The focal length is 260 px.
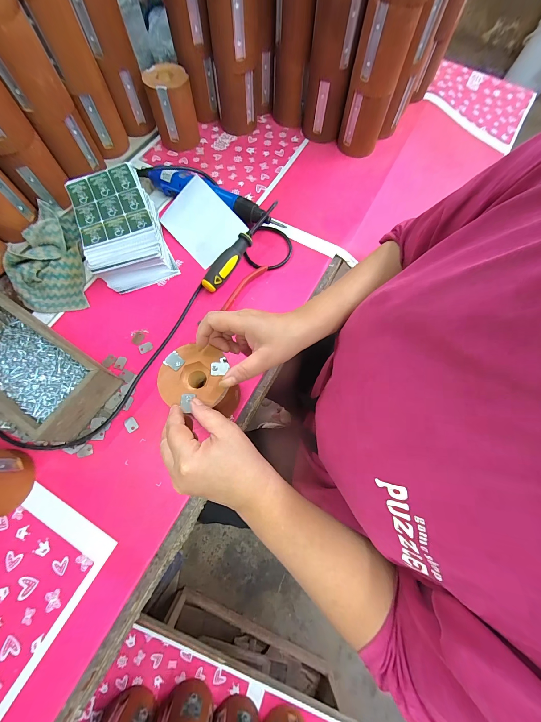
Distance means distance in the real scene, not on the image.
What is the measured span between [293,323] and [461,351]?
0.154 meters

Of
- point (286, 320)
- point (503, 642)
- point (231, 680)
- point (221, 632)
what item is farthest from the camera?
point (221, 632)

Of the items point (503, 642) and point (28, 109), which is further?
point (28, 109)

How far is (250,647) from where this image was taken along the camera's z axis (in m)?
0.778

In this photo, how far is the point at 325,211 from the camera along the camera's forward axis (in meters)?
0.497

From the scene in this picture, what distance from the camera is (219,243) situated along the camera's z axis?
45.3 centimetres

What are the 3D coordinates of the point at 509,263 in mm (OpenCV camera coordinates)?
(139, -56, 153)

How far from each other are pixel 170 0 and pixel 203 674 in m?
1.135

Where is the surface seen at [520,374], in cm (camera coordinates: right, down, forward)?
(13.0, 0.7, 13.7)

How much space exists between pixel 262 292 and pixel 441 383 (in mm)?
321

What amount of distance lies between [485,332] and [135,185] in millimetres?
506

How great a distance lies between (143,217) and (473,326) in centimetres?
44.4

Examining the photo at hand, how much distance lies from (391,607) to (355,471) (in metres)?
0.111

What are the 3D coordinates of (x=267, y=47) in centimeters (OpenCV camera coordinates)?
(-0.5, -58.8, 49.6)

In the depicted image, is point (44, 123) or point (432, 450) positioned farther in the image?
point (44, 123)

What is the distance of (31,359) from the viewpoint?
0.361m

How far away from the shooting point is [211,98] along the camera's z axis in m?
0.543

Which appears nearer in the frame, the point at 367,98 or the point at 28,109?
the point at 28,109

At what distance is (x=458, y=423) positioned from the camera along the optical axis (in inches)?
6.23

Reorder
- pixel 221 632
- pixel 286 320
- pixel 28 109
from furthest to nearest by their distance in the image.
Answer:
1. pixel 221 632
2. pixel 28 109
3. pixel 286 320

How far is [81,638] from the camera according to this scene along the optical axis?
0.287m

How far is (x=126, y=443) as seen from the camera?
1.166 feet

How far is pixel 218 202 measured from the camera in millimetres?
454
